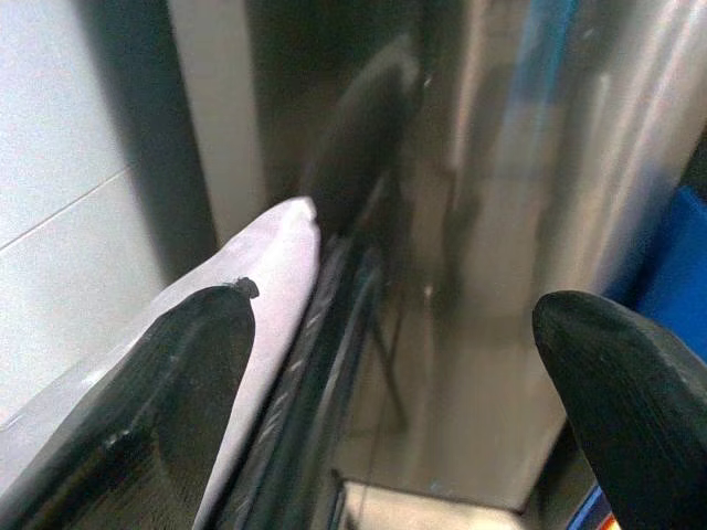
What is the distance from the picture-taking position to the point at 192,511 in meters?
0.073

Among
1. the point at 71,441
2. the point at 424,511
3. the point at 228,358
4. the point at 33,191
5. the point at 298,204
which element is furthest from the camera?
the point at 424,511

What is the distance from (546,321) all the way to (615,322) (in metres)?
0.022

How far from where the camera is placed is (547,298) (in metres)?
0.096

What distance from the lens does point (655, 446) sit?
62 mm

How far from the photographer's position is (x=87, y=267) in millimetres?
547

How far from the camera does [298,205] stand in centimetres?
24.1

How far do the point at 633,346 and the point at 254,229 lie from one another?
0.187m

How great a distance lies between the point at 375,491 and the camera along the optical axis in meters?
0.785

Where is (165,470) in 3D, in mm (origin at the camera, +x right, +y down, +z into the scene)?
(-27, 29, 63)

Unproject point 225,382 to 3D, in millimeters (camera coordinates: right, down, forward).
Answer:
(-25, 23, 85)

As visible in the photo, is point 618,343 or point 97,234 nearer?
point 618,343

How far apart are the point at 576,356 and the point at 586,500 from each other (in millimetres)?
660

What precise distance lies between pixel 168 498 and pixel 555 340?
76 mm

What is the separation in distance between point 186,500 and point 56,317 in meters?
0.539

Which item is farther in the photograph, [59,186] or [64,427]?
[59,186]

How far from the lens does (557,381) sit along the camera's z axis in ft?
0.306

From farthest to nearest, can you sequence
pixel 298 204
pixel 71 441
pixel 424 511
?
pixel 424 511, pixel 298 204, pixel 71 441

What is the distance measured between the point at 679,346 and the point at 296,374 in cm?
12.4

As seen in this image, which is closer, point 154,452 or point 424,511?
point 154,452

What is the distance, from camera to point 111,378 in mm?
63

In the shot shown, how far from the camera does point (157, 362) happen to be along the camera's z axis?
0.065 metres

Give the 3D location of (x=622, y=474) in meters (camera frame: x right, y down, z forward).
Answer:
(0.042, 0.033, 0.071)
